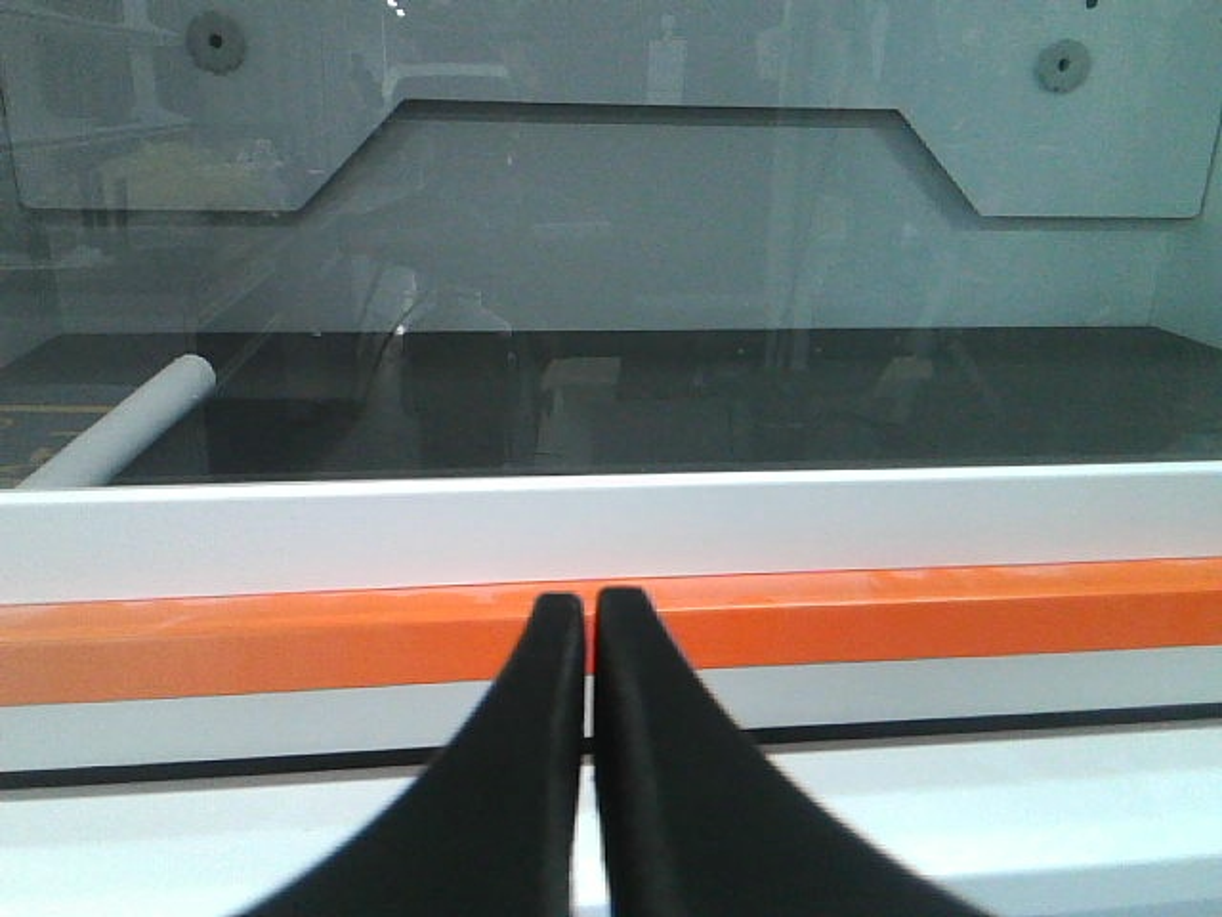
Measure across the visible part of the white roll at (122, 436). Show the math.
Physical span ≈ 3.1 cm
Edges: (105, 415), (136, 454)
Span in the image = √((136 - 105)² + (454 - 415)²) = 50 px
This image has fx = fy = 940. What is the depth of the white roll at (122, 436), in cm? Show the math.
Distance = focal length · physical span / span in the image = 940 · 3.1 / 50 = 58.3 cm
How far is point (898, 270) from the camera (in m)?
1.052
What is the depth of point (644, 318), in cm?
103.4
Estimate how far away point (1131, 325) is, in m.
1.109
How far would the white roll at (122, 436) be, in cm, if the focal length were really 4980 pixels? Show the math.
Distance = focal length · physical span / span in the image = 4980 · 3.1 / 50 = 308.8 cm
